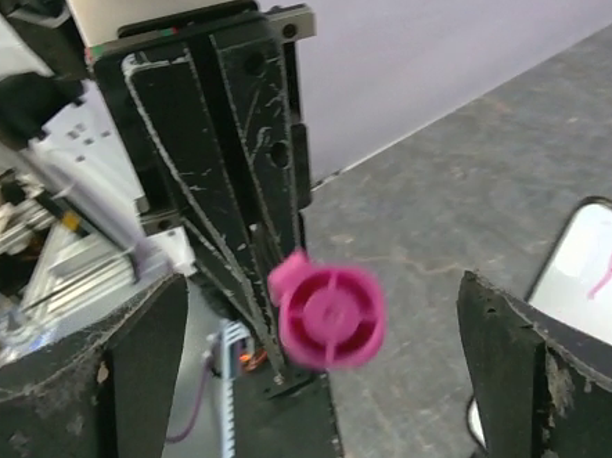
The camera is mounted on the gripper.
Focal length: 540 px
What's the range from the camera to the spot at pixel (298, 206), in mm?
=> About 202 mm from the camera.
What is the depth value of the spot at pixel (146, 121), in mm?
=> It's roughly 176 mm from the lens.
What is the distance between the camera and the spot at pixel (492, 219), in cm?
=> Approximately 59.8 cm.
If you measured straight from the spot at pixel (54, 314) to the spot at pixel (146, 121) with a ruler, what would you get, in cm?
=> They're about 90.9 cm apart.
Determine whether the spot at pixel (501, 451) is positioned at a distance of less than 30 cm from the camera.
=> yes
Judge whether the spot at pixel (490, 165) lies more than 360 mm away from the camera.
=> yes
